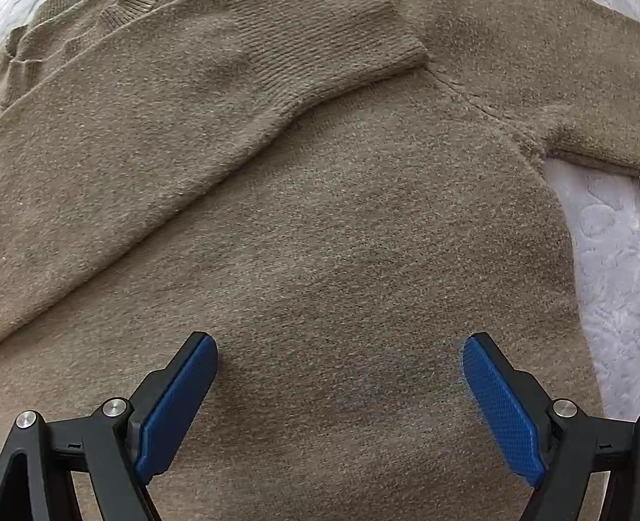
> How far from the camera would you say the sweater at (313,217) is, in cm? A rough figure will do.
14 cm
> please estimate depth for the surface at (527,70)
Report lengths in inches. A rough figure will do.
5 in
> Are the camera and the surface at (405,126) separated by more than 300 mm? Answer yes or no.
No
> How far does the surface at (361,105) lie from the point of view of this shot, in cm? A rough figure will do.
14 cm
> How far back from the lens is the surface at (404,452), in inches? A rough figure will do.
5 in
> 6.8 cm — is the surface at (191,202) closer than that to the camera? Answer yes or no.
No
